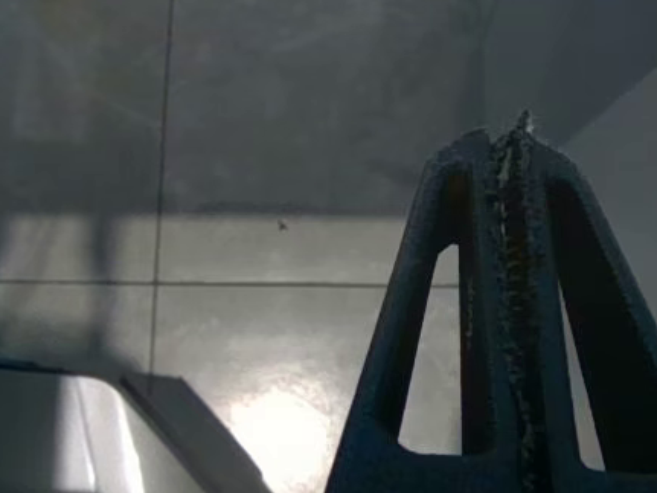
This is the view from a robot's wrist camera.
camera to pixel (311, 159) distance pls ~107.7 cm
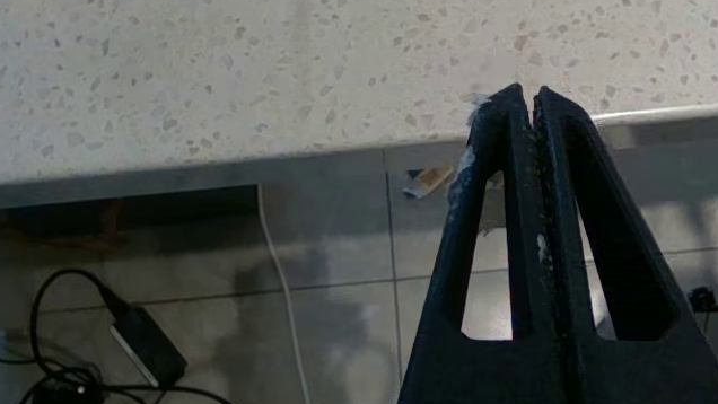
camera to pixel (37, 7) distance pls ~26.8 cm
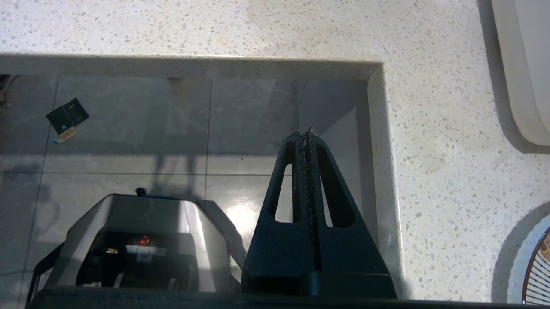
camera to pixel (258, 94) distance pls ~112.1 cm
